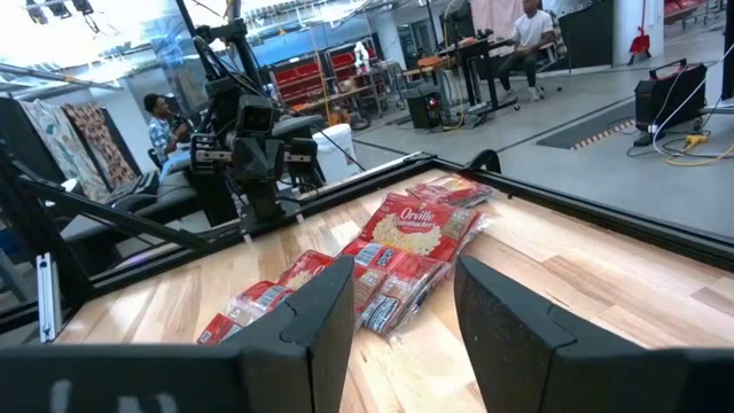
From the hand's current position, the red bag at pixel 427,228 is to the right.
The approach-axis offset between the TCP and the red bag at pixel 427,228 is thirty-three centimetres.
